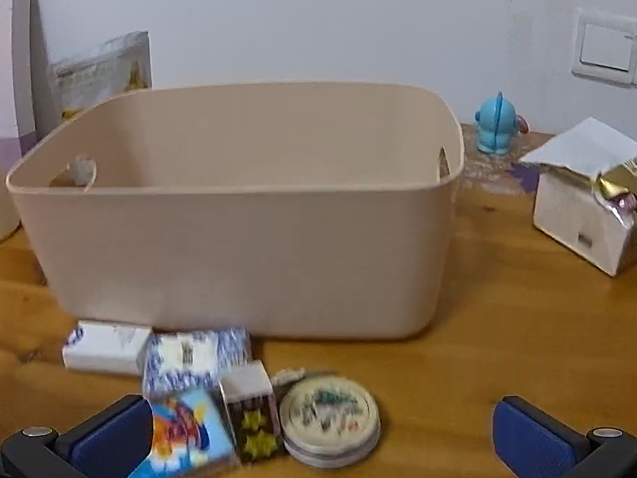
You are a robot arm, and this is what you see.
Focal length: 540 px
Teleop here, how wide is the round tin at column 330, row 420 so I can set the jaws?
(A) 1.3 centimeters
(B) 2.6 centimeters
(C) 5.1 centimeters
(C)
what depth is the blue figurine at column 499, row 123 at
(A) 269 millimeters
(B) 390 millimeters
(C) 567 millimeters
(C)
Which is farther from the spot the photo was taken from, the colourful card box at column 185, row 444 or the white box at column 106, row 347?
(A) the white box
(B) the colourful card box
(A)
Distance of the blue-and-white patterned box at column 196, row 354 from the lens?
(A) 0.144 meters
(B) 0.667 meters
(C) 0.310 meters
(C)
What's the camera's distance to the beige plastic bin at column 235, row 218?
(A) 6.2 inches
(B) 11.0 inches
(B)
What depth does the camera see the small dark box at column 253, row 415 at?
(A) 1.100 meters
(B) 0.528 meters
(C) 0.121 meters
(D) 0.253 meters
(D)
